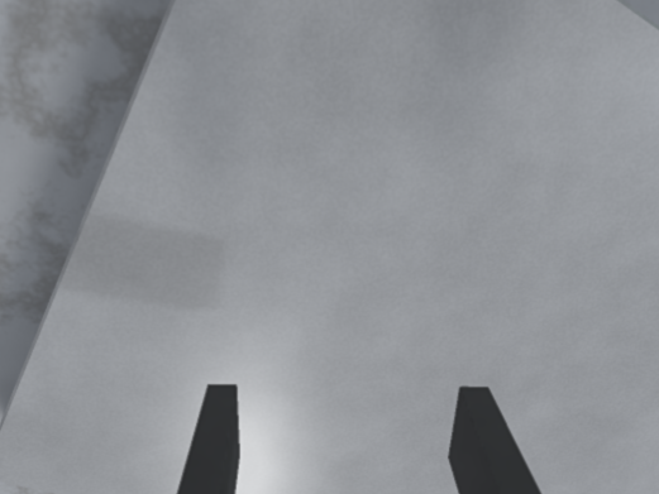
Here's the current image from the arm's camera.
Q1. Say the depth of the box located at 426,249. Use millimeters. No need to be exact.
A1. Approximately 146 mm.

Q2. Depth-wise, how much farther is the spot at pixel 287,327 than the spot at pixel 646,47 in millimeters? No need to be exact.
A2. Approximately 26 mm.

Q3. how far between the spot at pixel 606,315 and the box located at 426,249
Use millimeters. No need to be exact.
A3. Approximately 60 mm.

Q4. I'm trying to tell which is farther from the camera, the spot at pixel 147,108 or the spot at pixel 606,315.
A4. The spot at pixel 606,315.

Q5. Depth difference? the spot at pixel 66,150 vs. the spot at pixel 502,36. Use millimeters. No need to be exact.
A5. Approximately 22 mm.

Q6. How far is the spot at pixel 539,369 from me, looking through this camera in millimeters? No need to be exact.
A6. Approximately 175 mm.

